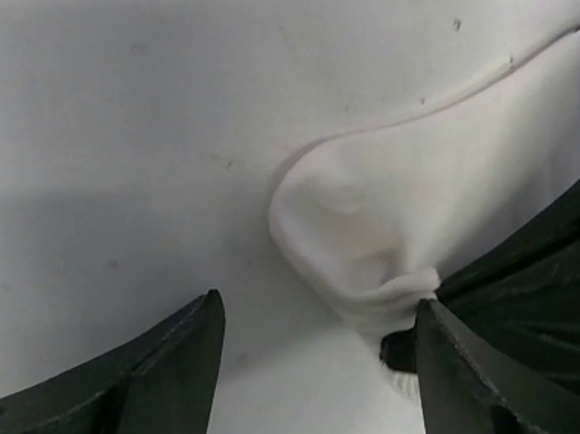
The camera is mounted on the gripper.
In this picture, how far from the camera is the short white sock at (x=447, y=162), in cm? 17.6 centimeters
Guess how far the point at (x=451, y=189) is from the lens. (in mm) 180 millimeters
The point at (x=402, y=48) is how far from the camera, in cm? 15.6 centimeters
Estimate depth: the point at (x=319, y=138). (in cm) 15.3 centimeters
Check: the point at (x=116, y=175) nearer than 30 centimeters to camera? Yep
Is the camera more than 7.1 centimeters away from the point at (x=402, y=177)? Yep
